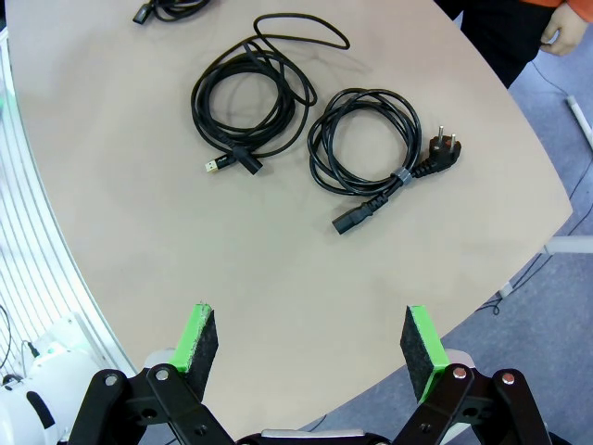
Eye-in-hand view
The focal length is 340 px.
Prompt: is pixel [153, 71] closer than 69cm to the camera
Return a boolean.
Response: True

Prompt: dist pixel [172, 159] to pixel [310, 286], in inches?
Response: 8.4in

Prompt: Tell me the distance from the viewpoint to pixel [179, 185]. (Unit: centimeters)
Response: 36.4cm

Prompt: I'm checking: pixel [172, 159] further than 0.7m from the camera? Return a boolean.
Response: False

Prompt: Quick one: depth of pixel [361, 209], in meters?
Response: 0.341m

